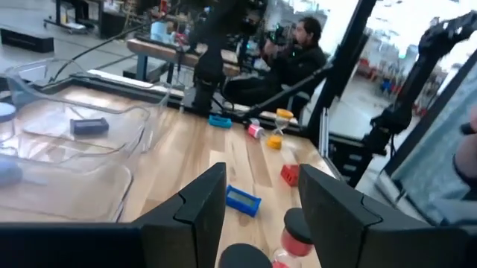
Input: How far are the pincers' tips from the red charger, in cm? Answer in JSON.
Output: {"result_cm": 40.3}
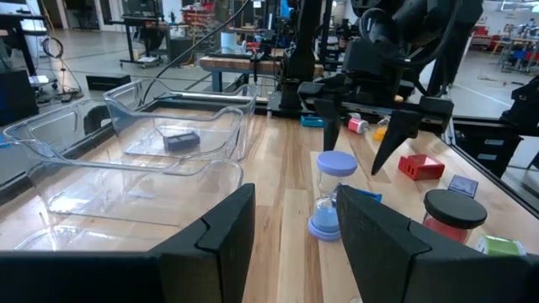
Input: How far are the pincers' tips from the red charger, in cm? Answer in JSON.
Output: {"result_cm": 40.7}
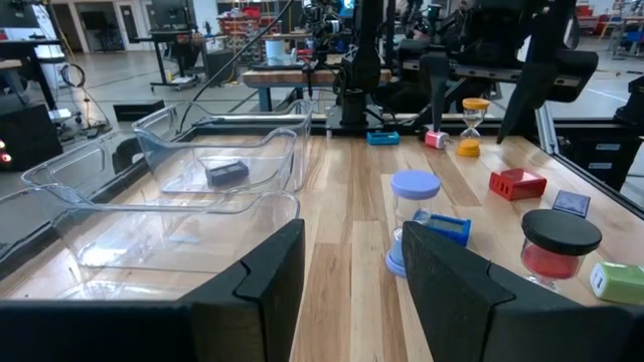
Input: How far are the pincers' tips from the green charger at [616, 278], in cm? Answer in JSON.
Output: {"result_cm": 29.7}
